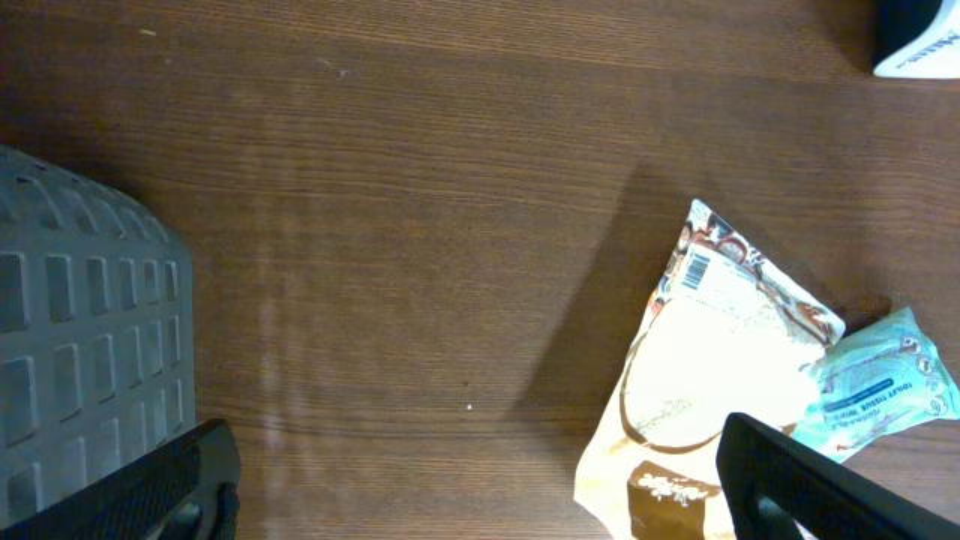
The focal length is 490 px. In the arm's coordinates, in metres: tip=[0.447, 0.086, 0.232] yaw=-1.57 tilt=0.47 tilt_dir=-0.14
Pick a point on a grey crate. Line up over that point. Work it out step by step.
Grey crate: at (95, 263)
Going straight down, the gripper lands at: (456, 321)
Error right in the picture ≈ -0.162 m
Error up in the picture ≈ 0.036 m
Picture right, in the arm's axes = (cos(yaw), sin(yaw)) = (cos(-1.57), sin(-1.57)) = (0.001, -1.000)
Picture up, in the arm's axes = (-sin(yaw), cos(yaw)) = (1.000, 0.001)
Move = error right × picture right + error up × picture up = -0.162 × (0.001, -1.000) + 0.036 × (1.000, 0.001) = (0.036, 0.162) m
New position = tip + move = (0.447, 0.086) + (0.036, 0.162) = (0.483, 0.248) m
Distance to move = √(0.036² + 0.162²) = 0.166 m
Already lined up (within 0.02 m)? 0.166 ≥ 0.02, so no
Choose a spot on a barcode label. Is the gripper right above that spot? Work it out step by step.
Barcode label: at (701, 261)
Going straight down, the gripper lands at: (456, 321)
Error right in the picture ≈ 0.162 m
Error up in the picture ≈ 0.042 m
Picture right, in the arm's axes = (cos(yaw), sin(yaw)) = (cos(-1.57), sin(-1.57)) = (0.001, -1.000)
Picture up, in the arm's axes = (-sin(yaw), cos(yaw)) = (1.000, 0.001)
Move = error right × picture right + error up × picture up = 0.162 × (0.001, -1.000) + 0.042 × (1.000, 0.001) = (0.042, -0.162) m
New position = tip + move = (0.447, 0.086) + (0.042, -0.162) = (0.489, -0.076) m
Distance to move = √(0.042² + (-0.162)²) = 0.167 m
Lined up (within 0.02 m)? 0.167 ≥ 0.02, so no
